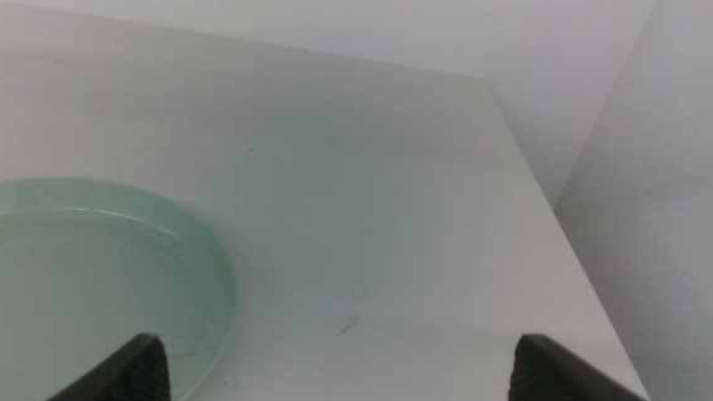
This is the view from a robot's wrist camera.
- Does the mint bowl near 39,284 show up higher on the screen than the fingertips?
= yes
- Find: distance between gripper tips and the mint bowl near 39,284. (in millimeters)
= 225
